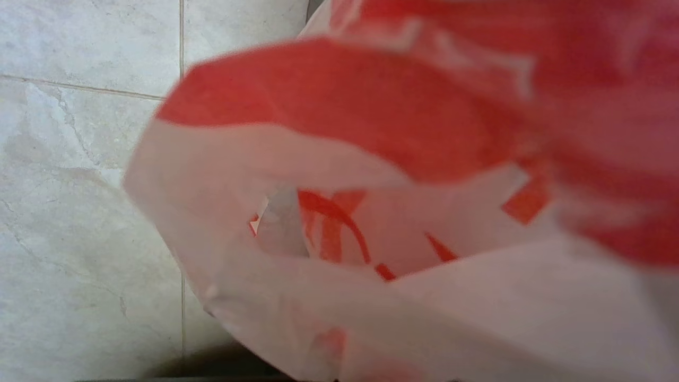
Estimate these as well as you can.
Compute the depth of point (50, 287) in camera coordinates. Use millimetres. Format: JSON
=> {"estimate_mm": 372}
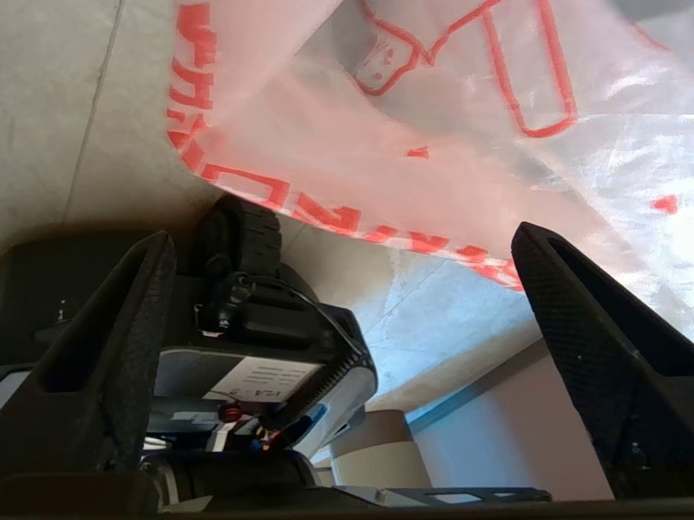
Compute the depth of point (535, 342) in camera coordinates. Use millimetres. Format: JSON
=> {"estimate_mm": 1257}
